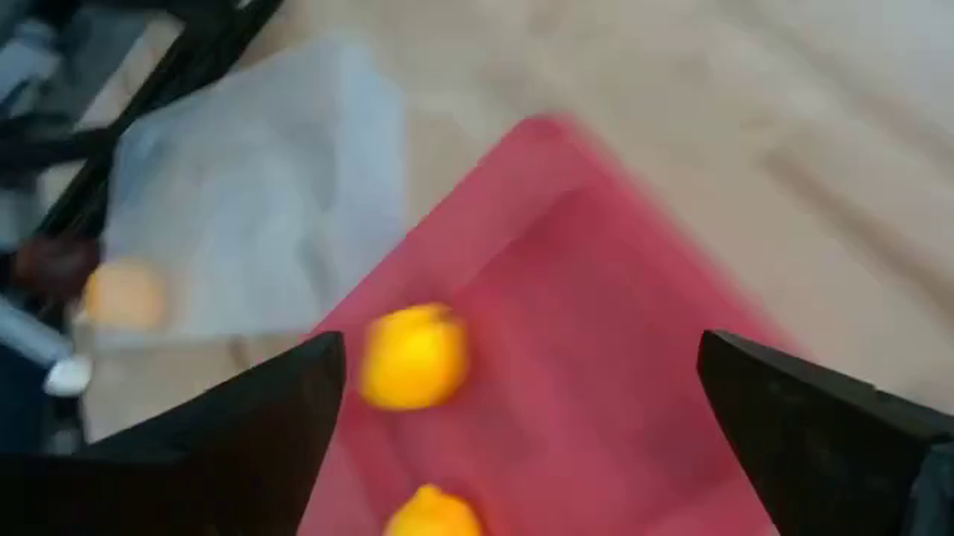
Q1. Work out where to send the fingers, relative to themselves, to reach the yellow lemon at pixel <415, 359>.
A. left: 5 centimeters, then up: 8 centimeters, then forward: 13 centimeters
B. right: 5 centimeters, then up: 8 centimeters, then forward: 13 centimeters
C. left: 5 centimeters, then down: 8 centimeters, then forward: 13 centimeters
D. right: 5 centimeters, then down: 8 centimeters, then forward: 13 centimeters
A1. C. left: 5 centimeters, then down: 8 centimeters, then forward: 13 centimeters

